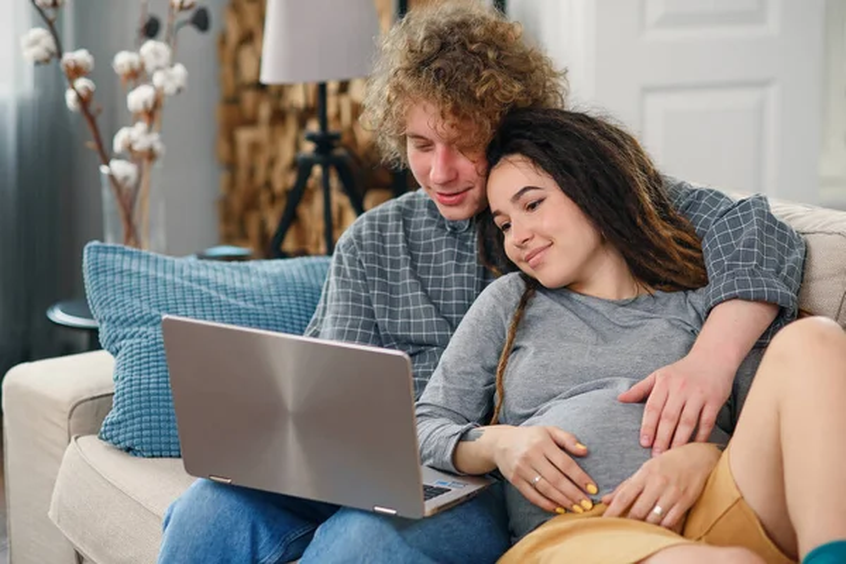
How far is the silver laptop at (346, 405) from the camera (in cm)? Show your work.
Opposite edges: (178, 433), (489, 481)
True span ≈ 34.6 cm
Span in pixels = √((489 − 178)² + (481 − 433)²) = 315 px
Focal length ≈ 1300 px
Depth = focal length × true span / span in pixels = 1300 × 34.6 / 315 = 142.8 cm
